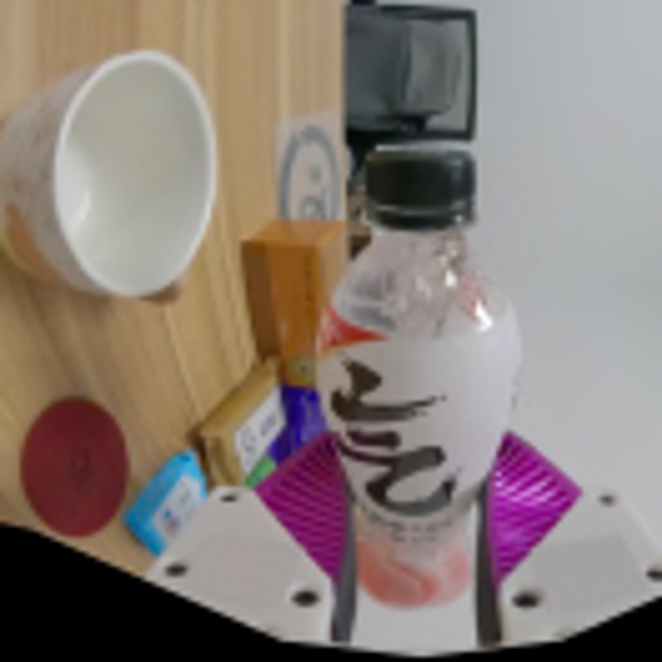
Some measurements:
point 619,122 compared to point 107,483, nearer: point 107,483
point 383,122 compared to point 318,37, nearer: point 318,37
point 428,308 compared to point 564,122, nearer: point 428,308
